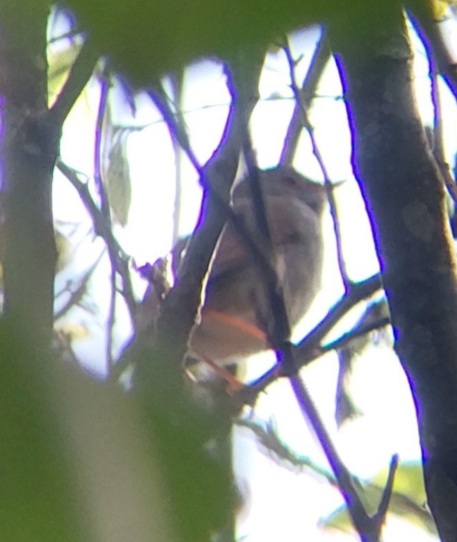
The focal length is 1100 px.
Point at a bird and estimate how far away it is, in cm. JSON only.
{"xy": [244, 273], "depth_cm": 67.1}
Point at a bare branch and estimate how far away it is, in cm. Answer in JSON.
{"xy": [320, 163], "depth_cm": 59.6}
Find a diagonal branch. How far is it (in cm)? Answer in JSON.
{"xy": [305, 98], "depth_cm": 60.8}
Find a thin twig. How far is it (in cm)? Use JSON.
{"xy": [104, 210], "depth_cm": 54.1}
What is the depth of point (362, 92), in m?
0.56
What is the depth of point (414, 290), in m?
0.54
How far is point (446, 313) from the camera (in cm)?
53.7
